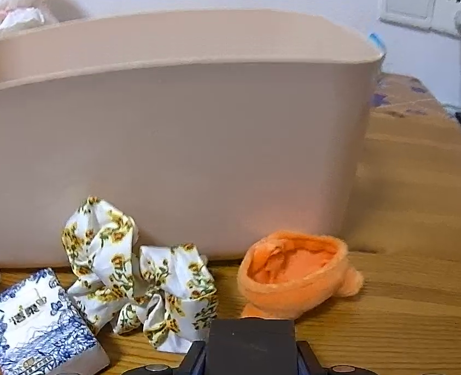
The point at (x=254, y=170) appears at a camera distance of 18.5 cm.
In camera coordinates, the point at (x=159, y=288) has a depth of 16.7 cm.
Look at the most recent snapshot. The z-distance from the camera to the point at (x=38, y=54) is 32.9 cm.
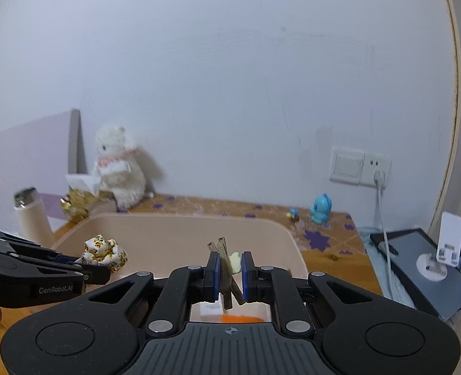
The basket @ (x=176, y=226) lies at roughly 31.6 cm from the camera.
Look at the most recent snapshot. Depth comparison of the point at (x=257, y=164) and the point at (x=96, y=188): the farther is the point at (x=257, y=164).
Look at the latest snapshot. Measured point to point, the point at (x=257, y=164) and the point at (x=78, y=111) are 61.4 cm apart.
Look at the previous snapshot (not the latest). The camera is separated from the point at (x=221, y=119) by 16.9 cm.
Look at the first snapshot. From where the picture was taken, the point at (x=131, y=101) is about 16.0 cm away.
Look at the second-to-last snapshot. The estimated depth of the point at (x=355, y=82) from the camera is 16.7 cm.
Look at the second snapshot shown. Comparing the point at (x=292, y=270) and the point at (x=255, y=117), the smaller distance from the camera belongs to the point at (x=292, y=270).
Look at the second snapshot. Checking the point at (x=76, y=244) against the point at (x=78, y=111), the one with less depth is the point at (x=76, y=244).
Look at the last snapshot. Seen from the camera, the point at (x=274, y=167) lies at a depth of 59.0 cm.
